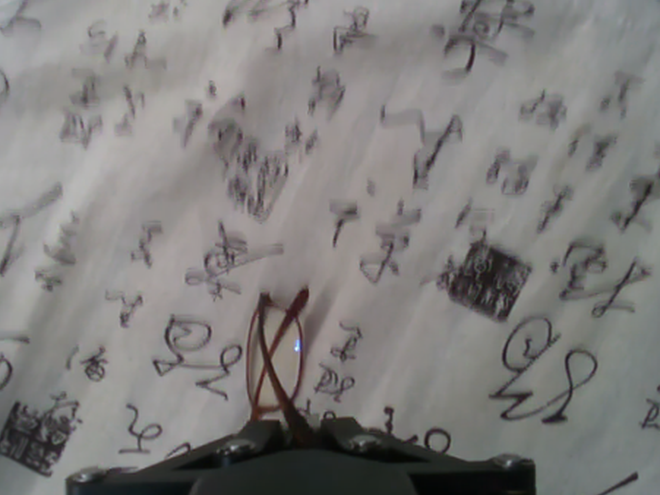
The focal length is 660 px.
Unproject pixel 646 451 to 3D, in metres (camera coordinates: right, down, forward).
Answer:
(0.146, 0.095, 0.312)

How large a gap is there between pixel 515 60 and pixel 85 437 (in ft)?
0.896

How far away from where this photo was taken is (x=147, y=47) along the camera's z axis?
309 mm

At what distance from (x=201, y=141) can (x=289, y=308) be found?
9.0 cm

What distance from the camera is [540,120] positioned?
31.0 cm

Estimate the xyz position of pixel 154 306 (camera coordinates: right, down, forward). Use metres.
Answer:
(-0.085, 0.029, 0.319)

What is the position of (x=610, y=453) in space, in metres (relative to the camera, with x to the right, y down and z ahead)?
(0.131, 0.096, 0.313)

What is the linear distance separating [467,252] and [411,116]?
2.72 inches

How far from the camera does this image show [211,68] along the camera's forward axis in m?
0.310

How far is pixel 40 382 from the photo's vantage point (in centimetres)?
32.2

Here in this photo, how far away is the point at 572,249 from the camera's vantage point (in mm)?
311

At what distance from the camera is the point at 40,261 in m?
0.319

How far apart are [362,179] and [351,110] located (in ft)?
0.107

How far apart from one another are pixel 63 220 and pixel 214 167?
0.256ft

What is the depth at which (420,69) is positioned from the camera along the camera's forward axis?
0.310 metres

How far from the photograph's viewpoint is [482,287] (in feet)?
1.027

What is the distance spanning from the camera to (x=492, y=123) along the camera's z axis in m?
0.310

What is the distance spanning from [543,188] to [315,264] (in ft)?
0.368
